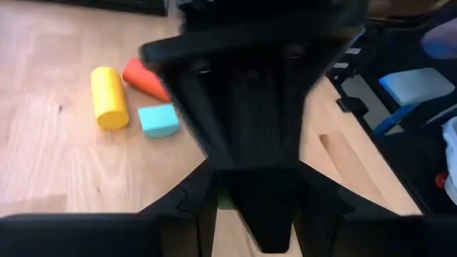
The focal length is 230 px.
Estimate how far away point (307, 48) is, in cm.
6.1
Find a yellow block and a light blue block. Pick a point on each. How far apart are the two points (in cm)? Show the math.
Yellow block: at (110, 104), depth ≈ 21.6 cm
Light blue block: at (158, 116), depth ≈ 23.4 cm
Difference in the image plane ≈ 4.1 cm
Depth difference = 23.4 − 21.6 = 1.8 cm
Straight-line distance = √(difference in the image plane² + depth difference²) = √(4.1² + 1.8²) = 4.5 cm
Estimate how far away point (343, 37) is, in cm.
5.6
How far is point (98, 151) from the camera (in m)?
0.214
